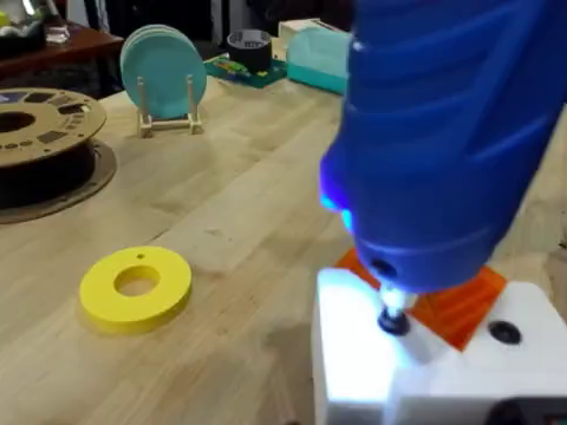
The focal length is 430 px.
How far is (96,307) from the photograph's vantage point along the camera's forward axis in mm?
340

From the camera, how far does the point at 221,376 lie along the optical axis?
0.31 metres

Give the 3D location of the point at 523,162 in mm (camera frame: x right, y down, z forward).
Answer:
(69, -14, 121)

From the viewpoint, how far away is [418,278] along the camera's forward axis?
0.15m

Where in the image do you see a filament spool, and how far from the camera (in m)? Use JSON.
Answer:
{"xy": [12, 141], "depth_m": 0.443}

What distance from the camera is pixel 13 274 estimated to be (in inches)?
15.19

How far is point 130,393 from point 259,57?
2.161 ft

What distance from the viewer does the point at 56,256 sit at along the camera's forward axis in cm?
40.6

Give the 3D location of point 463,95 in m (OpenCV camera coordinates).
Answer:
(0.047, -0.031, 0.111)

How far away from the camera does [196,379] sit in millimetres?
311

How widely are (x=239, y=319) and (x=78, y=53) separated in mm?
1168

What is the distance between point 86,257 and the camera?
0.41m

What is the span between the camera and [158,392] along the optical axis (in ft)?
0.99

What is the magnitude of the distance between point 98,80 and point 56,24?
1244 millimetres

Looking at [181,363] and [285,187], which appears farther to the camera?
[285,187]

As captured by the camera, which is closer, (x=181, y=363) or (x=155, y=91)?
(x=181, y=363)

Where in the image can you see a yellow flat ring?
(137, 283)

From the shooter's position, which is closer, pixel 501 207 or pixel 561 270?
pixel 501 207

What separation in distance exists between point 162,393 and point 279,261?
16.1cm
